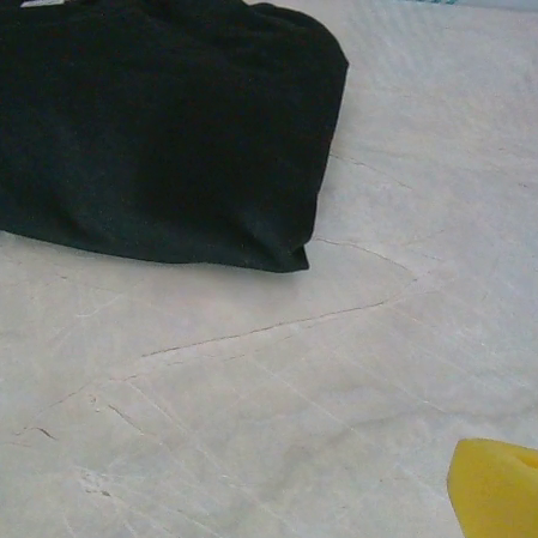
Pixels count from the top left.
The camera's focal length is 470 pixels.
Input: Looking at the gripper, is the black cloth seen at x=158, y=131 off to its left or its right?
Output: Left.
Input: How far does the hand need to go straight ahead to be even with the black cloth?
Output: 0.132m.
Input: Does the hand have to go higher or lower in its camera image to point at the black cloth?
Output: Up.
